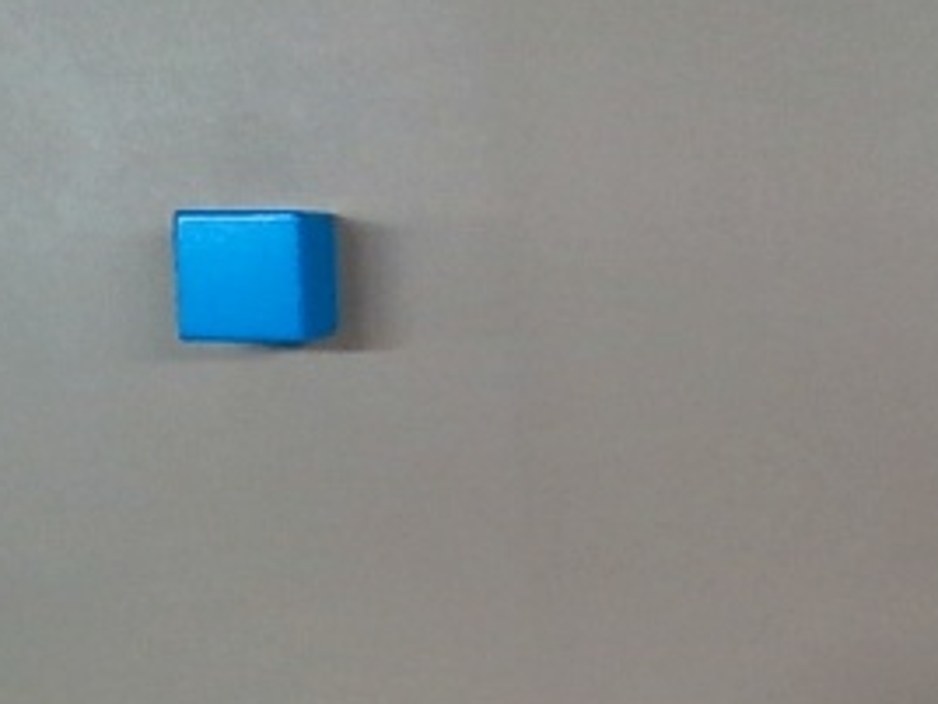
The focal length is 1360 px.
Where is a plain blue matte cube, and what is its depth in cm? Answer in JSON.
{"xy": [253, 274], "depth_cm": 51.2}
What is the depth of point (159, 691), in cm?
58.8
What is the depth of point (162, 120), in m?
0.551
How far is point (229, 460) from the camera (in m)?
0.572
